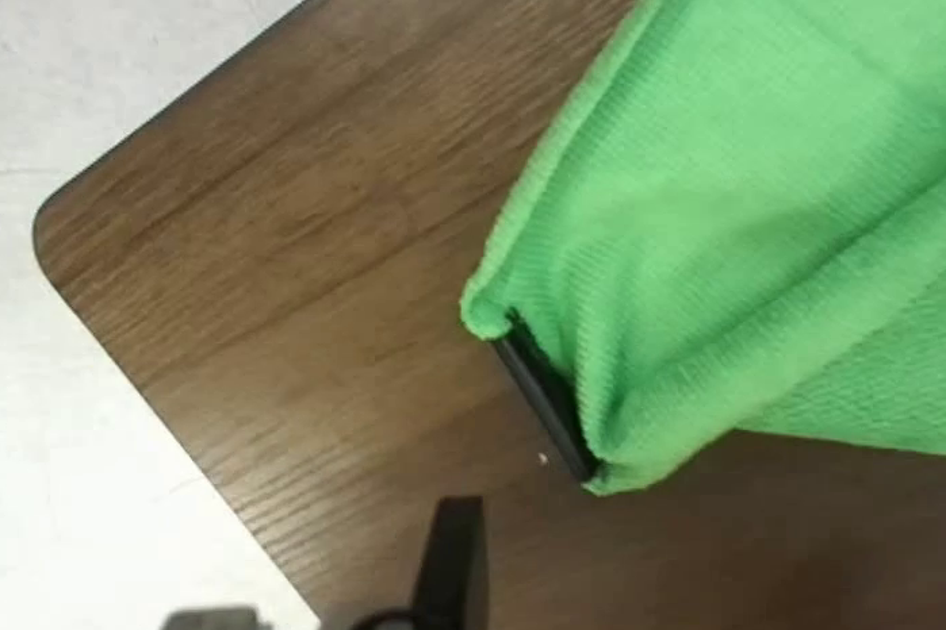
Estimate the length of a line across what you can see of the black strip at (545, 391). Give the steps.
Real span ≈ 4.5 cm
Opposite edges: (509, 329), (593, 472)
Apparent span = √((593 − 509)² + (472 − 329)²) = 166 px
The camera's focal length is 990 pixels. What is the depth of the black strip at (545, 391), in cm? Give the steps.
Distance from the camera = focal length × real span ÷ apparent span = 990 × 4.5 ÷ 166 = 26.8 cm
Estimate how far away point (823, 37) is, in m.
0.222
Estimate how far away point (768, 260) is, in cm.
24.6
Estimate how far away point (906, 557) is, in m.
0.284
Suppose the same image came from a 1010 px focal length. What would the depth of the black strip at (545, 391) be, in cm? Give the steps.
Distance from the camera = focal length × real span ÷ apparent span = 1010 × 4.5 ÷ 166 = 27.4 cm
